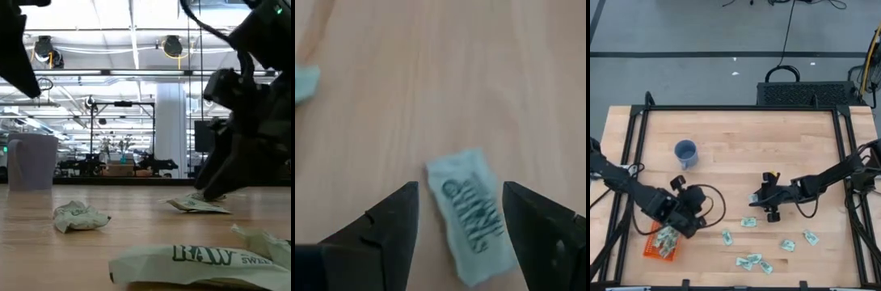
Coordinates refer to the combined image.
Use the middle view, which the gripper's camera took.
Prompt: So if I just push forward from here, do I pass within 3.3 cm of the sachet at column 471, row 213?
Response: Yes

